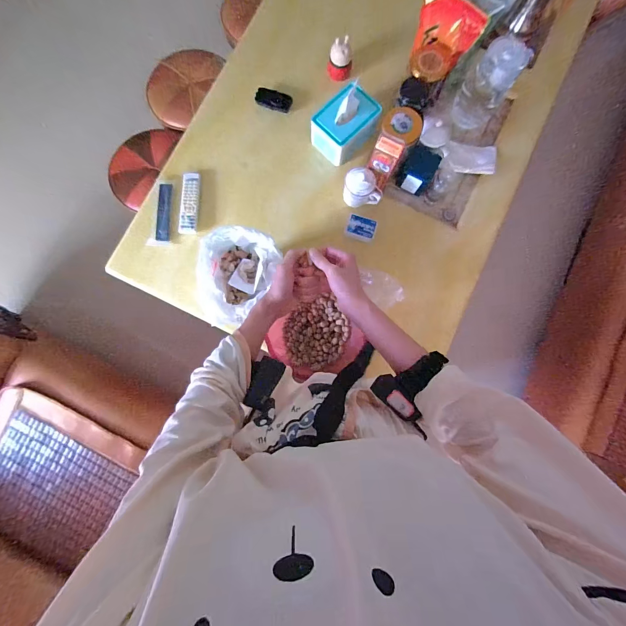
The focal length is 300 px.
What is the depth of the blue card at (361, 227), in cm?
88.2
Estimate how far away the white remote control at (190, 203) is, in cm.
89.1
